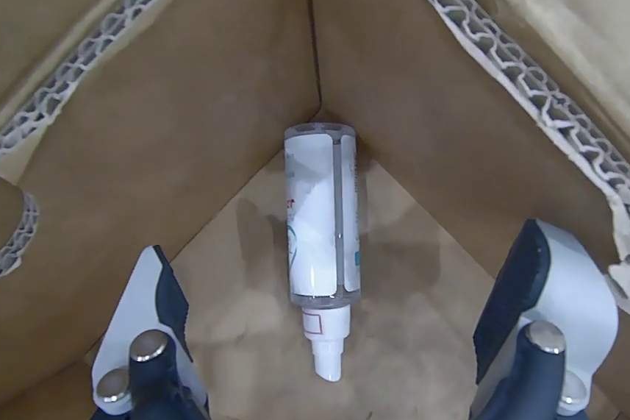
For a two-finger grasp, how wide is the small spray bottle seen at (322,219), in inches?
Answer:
1.4 in
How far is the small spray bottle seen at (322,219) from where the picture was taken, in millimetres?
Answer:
176 mm
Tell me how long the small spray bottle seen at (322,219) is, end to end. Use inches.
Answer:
5.6 in
